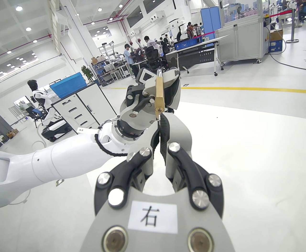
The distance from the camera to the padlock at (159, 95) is 5.1 inches.
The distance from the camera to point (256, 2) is 66.9 inches.
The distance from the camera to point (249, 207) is 8.8 inches.
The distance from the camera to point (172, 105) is 6.4 inches.
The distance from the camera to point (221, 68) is 105.1 inches.
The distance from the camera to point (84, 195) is 53.1 inches.
